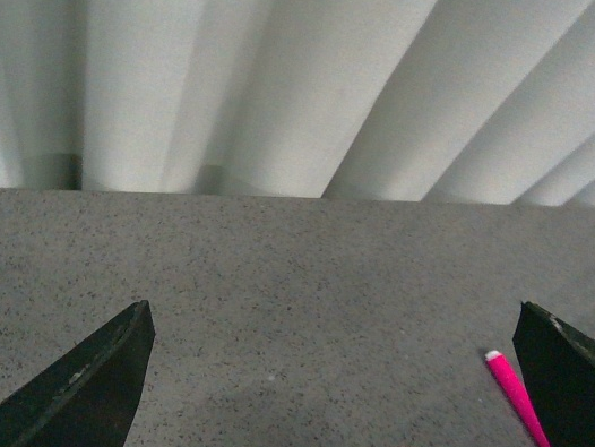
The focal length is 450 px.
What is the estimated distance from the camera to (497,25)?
382mm

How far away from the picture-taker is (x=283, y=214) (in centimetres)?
45.7

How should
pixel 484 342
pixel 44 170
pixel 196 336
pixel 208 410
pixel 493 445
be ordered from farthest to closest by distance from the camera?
pixel 484 342, pixel 44 170, pixel 493 445, pixel 196 336, pixel 208 410

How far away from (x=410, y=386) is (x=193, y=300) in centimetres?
18.9

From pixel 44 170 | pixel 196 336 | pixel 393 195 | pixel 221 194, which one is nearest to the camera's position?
pixel 196 336

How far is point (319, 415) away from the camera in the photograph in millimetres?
323

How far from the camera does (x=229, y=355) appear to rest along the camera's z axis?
0.329 meters

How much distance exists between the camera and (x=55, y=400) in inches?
2.65

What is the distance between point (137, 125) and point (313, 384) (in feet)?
0.785

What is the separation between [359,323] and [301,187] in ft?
0.508

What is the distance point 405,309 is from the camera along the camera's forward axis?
429 mm

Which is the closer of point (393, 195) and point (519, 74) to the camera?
point (519, 74)

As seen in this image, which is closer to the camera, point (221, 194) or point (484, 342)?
point (484, 342)

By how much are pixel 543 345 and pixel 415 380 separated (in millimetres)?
308

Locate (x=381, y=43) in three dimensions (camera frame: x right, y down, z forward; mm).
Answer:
(65, -139, 351)

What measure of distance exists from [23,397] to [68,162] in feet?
1.234

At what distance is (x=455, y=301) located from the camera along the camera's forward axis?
0.463 m

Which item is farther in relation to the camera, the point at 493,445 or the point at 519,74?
the point at 519,74

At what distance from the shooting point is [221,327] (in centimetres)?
34.3

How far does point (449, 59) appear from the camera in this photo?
40.7 centimetres

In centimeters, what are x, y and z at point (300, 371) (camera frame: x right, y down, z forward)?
(0.2, 11.2, 34.1)

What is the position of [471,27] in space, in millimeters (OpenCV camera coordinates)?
(148, -167, 386)

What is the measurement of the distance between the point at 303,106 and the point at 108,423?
34.5 centimetres
